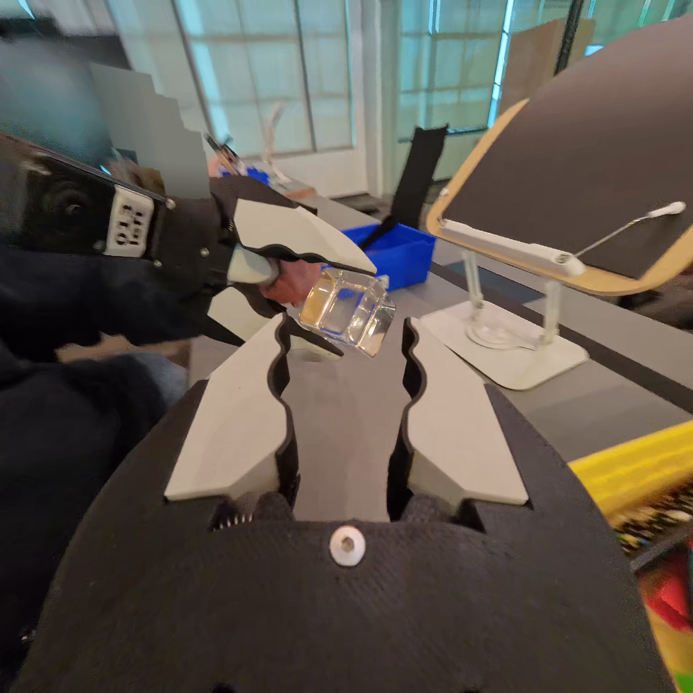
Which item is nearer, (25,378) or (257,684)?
(257,684)

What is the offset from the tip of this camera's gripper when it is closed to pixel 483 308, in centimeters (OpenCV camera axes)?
(26.2, -5.8, 40.5)

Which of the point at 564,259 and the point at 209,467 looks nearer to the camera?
the point at 209,467

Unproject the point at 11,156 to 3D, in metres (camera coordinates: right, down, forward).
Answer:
(-0.129, -0.073, 0.112)

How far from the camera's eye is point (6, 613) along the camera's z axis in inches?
8.36

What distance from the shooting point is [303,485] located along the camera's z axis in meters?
0.313

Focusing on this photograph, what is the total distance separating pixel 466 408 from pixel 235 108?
5605 mm

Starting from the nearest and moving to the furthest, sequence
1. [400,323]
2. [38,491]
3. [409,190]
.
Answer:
[38,491]
[400,323]
[409,190]

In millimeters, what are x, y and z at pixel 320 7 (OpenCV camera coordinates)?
(-355, -4606, 3949)

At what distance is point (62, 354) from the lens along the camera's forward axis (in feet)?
3.645

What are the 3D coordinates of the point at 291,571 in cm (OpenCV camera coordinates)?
(-0.9, 3.6, 4.7)

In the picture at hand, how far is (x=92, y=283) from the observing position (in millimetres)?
326

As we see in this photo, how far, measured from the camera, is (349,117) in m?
4.755

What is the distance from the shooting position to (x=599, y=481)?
8.57 inches

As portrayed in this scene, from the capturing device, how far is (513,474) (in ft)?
0.215

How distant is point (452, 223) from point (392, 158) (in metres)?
5.502

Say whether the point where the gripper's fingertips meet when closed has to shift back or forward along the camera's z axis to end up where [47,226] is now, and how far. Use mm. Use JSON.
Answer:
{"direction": "back", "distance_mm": 23}

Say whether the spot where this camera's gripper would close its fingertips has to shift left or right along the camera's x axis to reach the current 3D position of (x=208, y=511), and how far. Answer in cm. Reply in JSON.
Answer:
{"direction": "left", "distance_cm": 2.8}

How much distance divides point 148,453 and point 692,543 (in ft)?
1.157

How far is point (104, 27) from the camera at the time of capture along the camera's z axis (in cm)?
329.7

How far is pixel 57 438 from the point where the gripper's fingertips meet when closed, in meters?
0.327

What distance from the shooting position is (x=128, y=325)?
342 millimetres

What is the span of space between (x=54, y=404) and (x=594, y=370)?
664mm

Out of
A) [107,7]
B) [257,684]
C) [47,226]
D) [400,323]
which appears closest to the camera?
[257,684]

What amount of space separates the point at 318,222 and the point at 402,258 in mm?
500

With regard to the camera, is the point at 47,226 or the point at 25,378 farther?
the point at 25,378

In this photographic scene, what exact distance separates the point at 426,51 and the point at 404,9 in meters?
0.586
